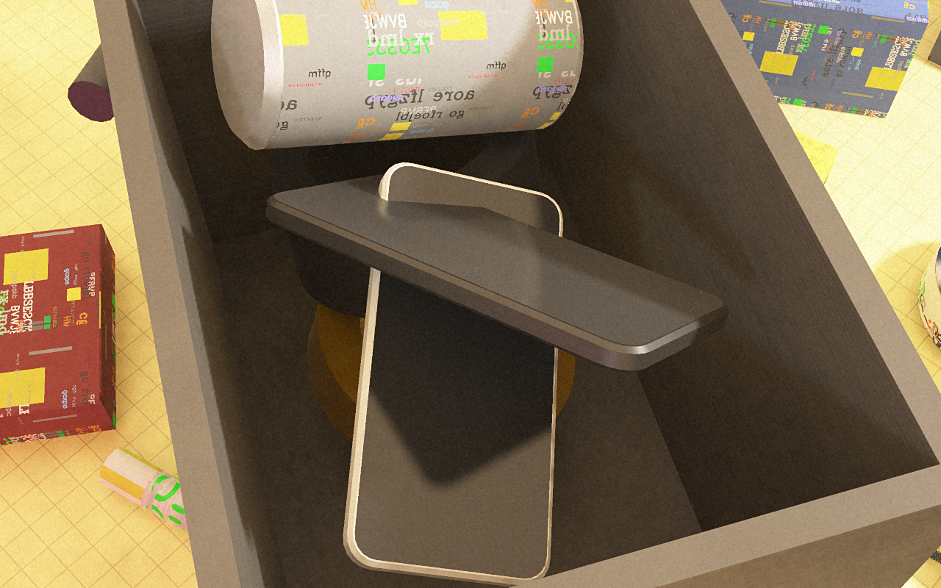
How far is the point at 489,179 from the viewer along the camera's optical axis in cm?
45.1

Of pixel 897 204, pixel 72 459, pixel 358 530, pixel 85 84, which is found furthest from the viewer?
pixel 897 204

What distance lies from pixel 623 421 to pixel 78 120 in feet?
1.108

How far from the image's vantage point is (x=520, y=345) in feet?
1.357

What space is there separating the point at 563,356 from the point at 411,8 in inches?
6.83

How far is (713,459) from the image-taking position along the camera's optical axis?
0.493 metres

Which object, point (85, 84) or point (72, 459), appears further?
point (72, 459)

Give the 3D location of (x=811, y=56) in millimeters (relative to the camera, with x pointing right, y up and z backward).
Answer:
(179, 124, -634)

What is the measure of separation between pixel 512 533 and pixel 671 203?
0.496 ft

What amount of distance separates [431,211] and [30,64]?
37.0 cm

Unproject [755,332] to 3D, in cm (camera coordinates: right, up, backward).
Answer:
(9.8, -1.3, -41.6)

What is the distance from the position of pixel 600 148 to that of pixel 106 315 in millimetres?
244

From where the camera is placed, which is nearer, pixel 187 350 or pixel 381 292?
pixel 187 350

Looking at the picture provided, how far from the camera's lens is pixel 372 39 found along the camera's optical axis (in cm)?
40.0

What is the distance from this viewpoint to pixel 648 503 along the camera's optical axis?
53.9 centimetres

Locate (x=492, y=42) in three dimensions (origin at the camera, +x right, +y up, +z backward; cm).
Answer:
(0.8, 8.7, -42.1)

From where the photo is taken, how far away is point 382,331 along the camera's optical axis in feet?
1.306

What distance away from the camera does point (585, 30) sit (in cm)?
52.3

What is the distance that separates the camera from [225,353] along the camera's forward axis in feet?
1.581

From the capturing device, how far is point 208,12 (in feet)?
1.599

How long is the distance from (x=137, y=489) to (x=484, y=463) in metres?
0.202

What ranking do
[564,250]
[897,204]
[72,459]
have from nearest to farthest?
1. [564,250]
2. [72,459]
3. [897,204]

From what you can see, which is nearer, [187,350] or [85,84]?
[187,350]
